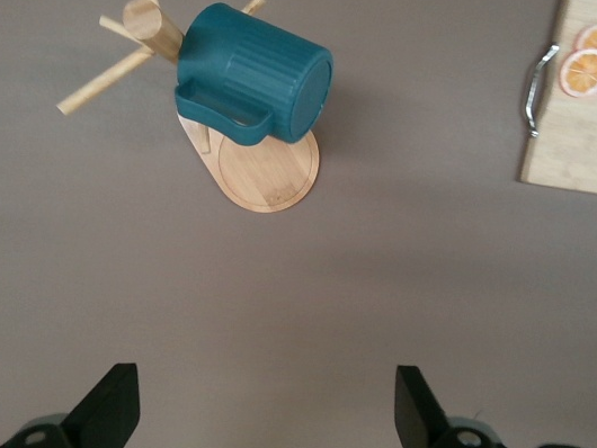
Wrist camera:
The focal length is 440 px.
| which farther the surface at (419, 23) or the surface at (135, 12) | the surface at (419, 23) |
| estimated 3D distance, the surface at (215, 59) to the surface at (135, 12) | 6 centimetres |
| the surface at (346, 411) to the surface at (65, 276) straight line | 45 centimetres |
